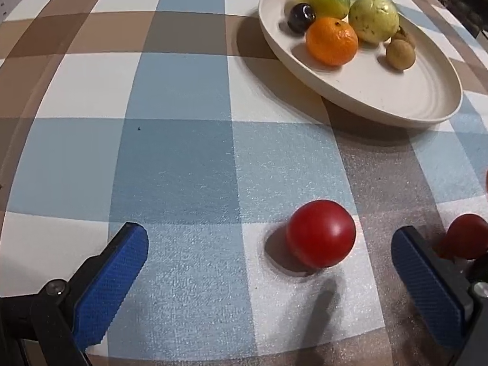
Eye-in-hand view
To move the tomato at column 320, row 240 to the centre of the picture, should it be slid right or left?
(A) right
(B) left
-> (B) left
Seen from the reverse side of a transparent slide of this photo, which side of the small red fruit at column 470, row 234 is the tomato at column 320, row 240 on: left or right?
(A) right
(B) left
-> (A) right
